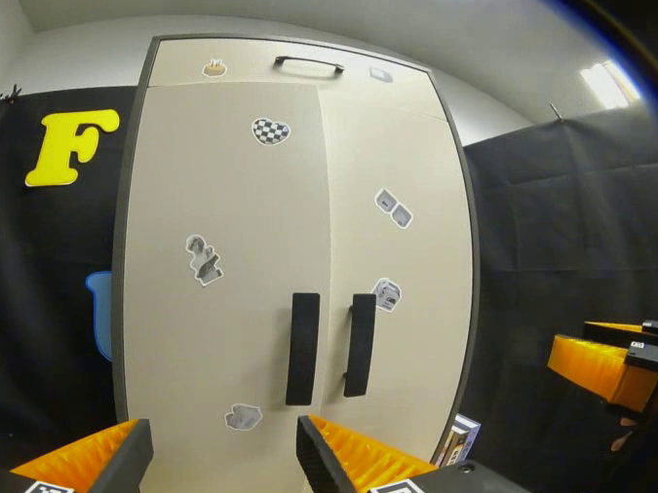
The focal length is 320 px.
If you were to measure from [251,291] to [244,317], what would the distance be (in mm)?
33

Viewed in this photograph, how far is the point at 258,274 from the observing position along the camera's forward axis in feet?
1.112

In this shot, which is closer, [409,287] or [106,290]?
[409,287]

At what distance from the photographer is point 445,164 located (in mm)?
476

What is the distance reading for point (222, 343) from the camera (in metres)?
0.310

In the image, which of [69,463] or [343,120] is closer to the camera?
[69,463]

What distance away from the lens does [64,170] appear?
0.658 meters

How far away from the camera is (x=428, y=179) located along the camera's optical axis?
45.8cm

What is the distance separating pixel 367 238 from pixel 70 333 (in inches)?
32.64

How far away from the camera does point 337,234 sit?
38.4 centimetres

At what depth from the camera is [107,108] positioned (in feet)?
2.483

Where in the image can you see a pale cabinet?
(293, 289)

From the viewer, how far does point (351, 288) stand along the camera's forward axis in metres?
0.374

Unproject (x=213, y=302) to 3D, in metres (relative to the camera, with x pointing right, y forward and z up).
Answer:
(-0.123, 0.316, -0.069)

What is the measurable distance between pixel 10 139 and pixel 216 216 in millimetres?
944

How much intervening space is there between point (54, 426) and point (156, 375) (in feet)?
2.598

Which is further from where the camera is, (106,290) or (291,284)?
(106,290)

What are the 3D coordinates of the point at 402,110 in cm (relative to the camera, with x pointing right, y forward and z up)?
(14.2, 47.7, 25.6)
